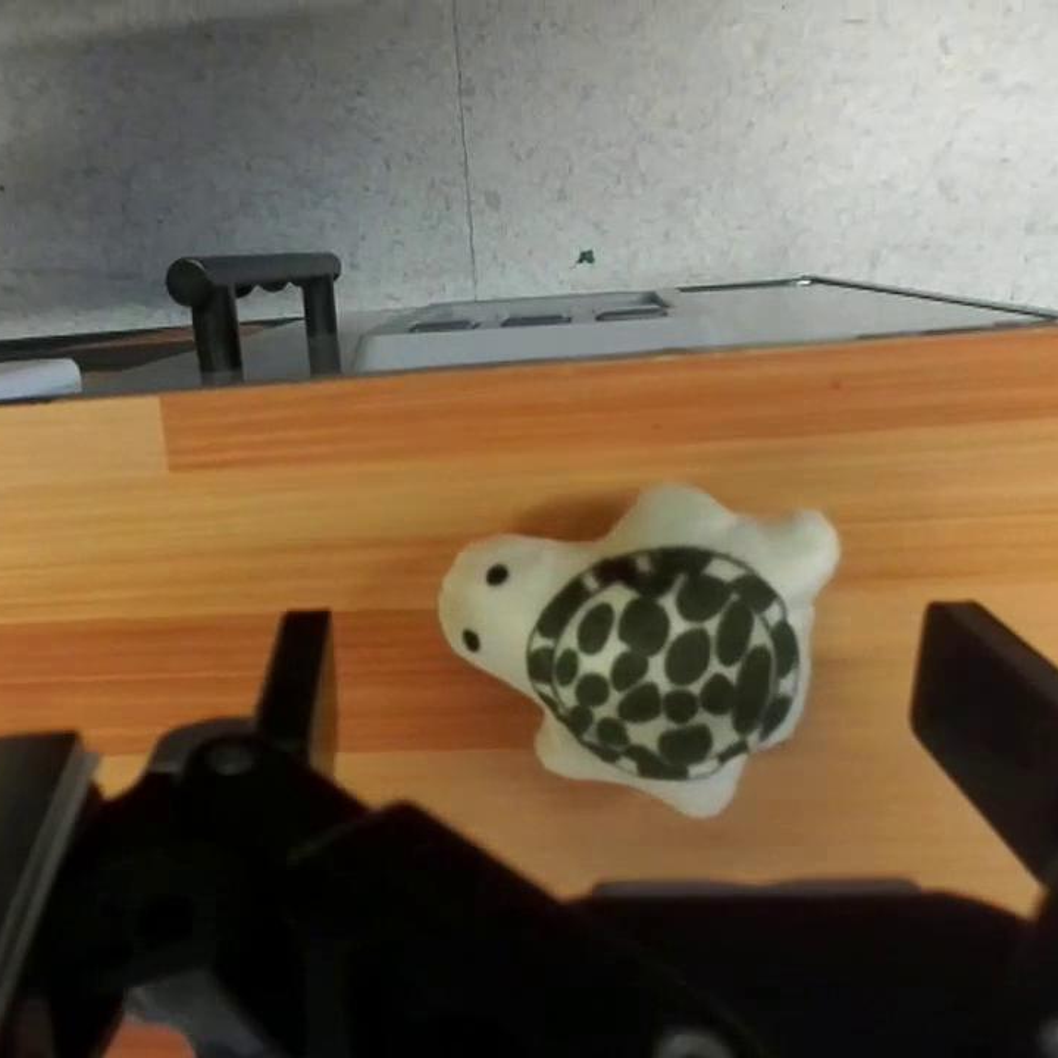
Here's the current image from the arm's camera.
[request] What distance is the plush turtle from the camera at, in cm? Just the number.
[reply] 17.9
[request] Check whether the plush turtle measures more than 16 cm from side to side. (Y/N)
[reply] N.
